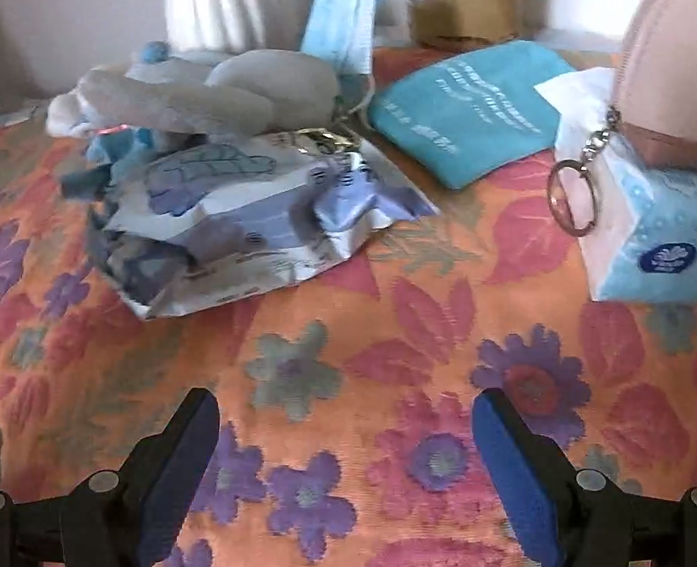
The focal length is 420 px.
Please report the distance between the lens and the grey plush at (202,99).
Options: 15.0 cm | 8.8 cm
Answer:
15.0 cm
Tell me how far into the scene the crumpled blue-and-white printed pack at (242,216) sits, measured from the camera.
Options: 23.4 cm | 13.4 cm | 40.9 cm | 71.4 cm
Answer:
13.4 cm
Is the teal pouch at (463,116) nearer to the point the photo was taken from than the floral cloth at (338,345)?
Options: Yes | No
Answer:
No
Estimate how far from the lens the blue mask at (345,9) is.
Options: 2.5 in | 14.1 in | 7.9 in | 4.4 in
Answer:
7.9 in
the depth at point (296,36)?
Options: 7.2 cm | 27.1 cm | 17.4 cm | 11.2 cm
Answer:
27.1 cm
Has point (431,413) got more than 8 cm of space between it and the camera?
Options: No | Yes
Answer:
Yes
